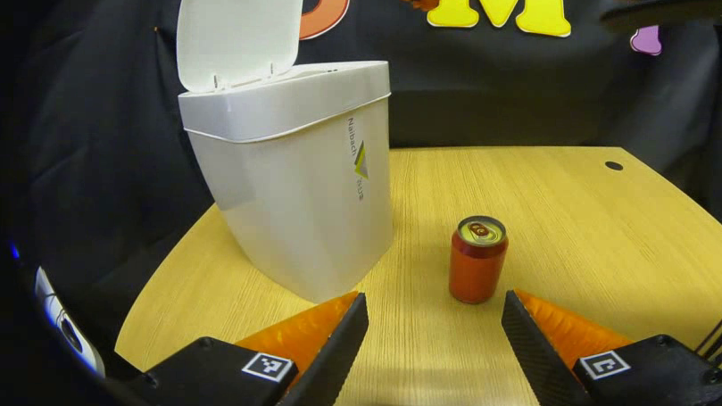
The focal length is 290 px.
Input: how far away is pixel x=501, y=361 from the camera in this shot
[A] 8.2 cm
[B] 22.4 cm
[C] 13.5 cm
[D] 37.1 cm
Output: B
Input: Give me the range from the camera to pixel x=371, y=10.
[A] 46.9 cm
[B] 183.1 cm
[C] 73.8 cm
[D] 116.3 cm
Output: A
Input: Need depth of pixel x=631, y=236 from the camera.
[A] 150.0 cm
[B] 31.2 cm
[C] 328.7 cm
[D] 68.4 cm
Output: B
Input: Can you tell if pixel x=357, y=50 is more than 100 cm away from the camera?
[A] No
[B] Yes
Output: A
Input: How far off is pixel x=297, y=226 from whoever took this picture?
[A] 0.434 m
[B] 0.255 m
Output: B
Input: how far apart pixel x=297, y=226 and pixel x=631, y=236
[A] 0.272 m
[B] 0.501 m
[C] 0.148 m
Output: B
